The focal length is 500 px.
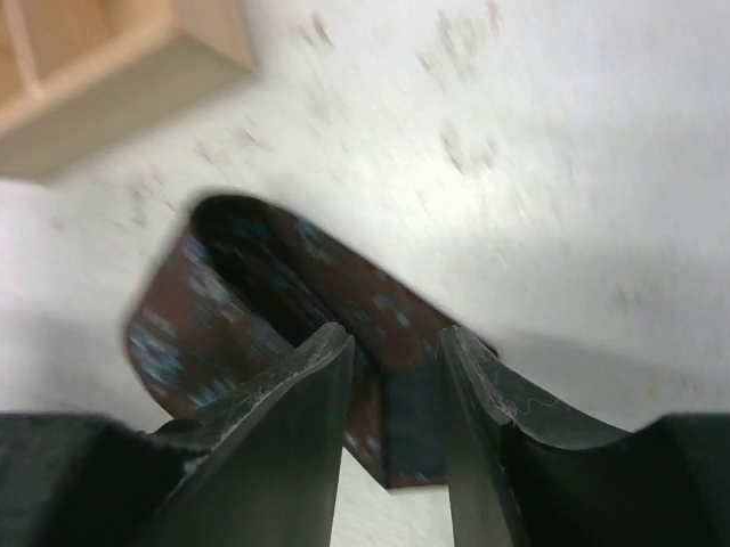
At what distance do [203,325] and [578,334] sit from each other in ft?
0.478

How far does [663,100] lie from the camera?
0.578ft

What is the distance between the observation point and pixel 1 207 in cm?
31.5

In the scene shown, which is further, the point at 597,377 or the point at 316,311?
the point at 316,311

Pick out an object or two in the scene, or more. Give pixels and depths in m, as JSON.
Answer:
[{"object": "tray", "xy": [59, 80], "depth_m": 0.216}]

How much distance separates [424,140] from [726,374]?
0.488 ft

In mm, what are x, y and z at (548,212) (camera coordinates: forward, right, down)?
(194, 74, -25)

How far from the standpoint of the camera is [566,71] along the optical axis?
189 mm

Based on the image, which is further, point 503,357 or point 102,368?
point 102,368

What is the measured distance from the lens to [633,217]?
0.182 m

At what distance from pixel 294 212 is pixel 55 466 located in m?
0.209

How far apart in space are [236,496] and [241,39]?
228 mm

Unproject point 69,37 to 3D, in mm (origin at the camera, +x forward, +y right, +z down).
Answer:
(245, -141, -113)

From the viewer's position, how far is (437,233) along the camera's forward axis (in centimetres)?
21.2

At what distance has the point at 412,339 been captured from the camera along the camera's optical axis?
0.701ft

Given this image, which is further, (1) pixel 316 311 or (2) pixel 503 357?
(1) pixel 316 311

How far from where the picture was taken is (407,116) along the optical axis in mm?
214

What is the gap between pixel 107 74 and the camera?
213 millimetres
